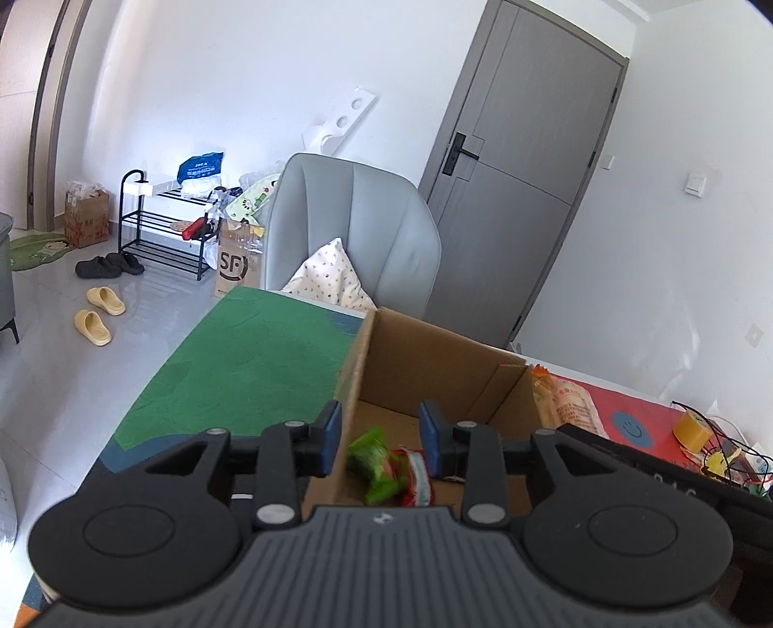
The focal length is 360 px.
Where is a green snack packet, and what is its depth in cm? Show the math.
Position in the image: (368, 456)
Opposite edges: (358, 474), (396, 456)
Span in pixels = sqrt((396 - 358)^2 + (474 - 456)^2) = 42 px
Real span ≈ 3.2 cm
Depth = focal length * real span / span in pixels = 360 * 3.2 / 42 = 27.4 cm
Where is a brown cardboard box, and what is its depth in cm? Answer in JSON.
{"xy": [87, 217], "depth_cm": 160.0}
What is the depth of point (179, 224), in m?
1.781
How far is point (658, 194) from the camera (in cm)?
109.5
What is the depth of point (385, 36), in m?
1.368
